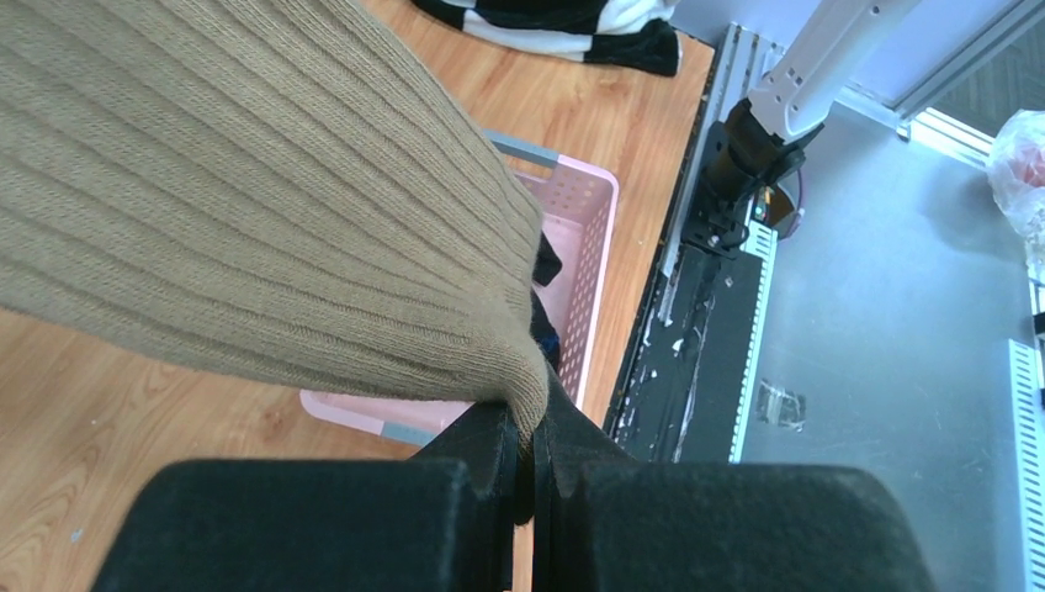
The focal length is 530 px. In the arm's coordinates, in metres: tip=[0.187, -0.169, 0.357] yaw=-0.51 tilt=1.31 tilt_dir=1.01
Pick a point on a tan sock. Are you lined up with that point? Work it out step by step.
Tan sock: pixel (270, 216)
Where the gripper would land if it went straight down: (454, 488)
Offset right in the picture: about -0.060 m
Offset up in the picture: about 0.009 m
Picture right, in the arm's axes = (cos(yaw), sin(yaw)) = (cos(-0.51), sin(-0.51)) = (0.873, -0.488)
Picture up, in the arm's axes = (-sin(yaw), cos(yaw)) = (0.488, 0.873)
Move = offset right * picture right + offset up * picture up = -0.060 * (0.873, -0.488) + 0.009 * (0.488, 0.873) = (-0.048, 0.037) m
Goal = tip + move = (0.187, -0.169) + (-0.048, 0.037) = (0.139, -0.132) m
Length of the move = sqrt((-0.048)^2 + 0.037^2) = 0.061 m
Lined up (within 0.02 m)? 0.061 >= 0.02, so no
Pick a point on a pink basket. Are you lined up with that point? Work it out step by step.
Pink basket: pixel (578, 191)
Where the gripper would land if it went straight down: (454, 488)
Offset right in the picture: about 0.098 m
Offset up in the picture: about 0.285 m
Picture right, in the arm's axes = (cos(yaw), sin(yaw)) = (cos(-0.51), sin(-0.51)) = (0.873, -0.488)
Picture up, in the arm's axes = (-sin(yaw), cos(yaw)) = (0.488, 0.873)
Move = offset right * picture right + offset up * picture up = 0.098 * (0.873, -0.488) + 0.285 * (0.488, 0.873) = (0.225, 0.201) m
Goal = tip + move = (0.187, -0.169) + (0.225, 0.201) = (0.412, 0.032) m
Length of the move = sqrt(0.225^2 + 0.201^2) = 0.302 m
Lined up (within 0.02 m)? 0.302 >= 0.02, so no
